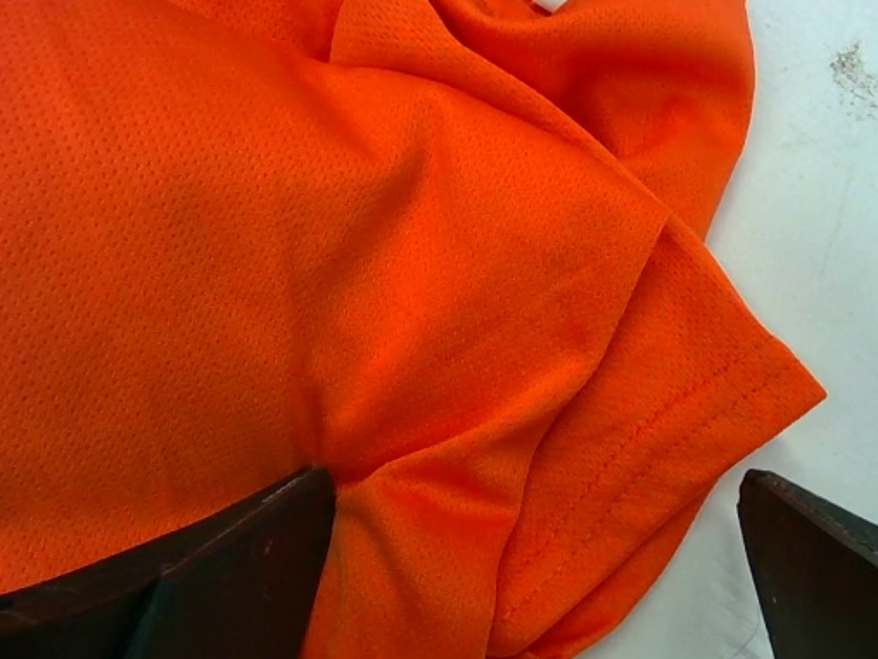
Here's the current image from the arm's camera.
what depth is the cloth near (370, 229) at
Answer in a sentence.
The camera is separated from the cloth near (370, 229) by 12.8 cm.
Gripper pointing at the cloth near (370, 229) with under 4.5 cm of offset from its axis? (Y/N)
N.
